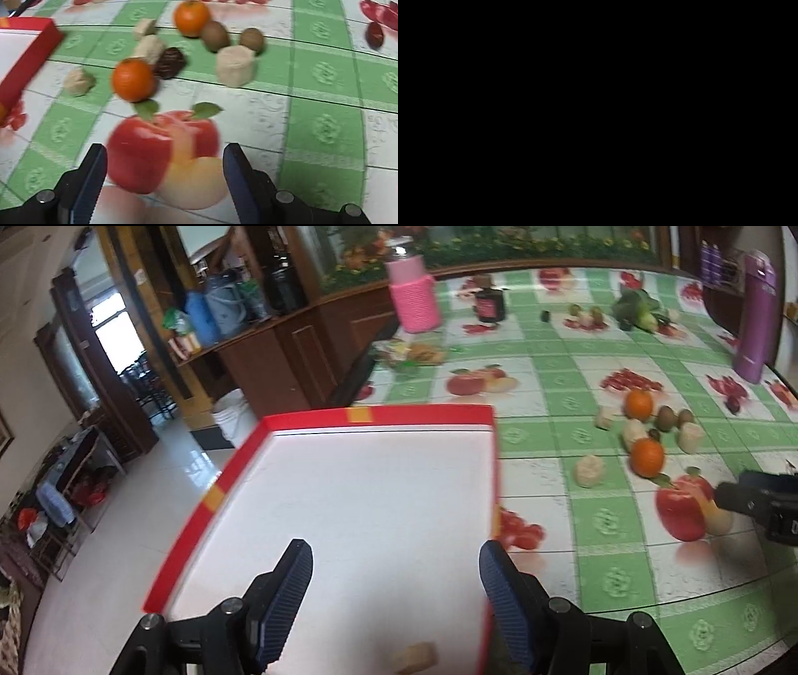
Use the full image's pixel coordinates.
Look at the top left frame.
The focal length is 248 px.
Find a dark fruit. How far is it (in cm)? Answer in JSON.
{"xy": [171, 62], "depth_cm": 19.1}
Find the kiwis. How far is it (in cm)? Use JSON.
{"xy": [215, 35], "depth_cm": 18.9}
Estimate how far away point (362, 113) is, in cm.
13.2
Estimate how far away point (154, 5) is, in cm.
27.5
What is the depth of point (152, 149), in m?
0.16
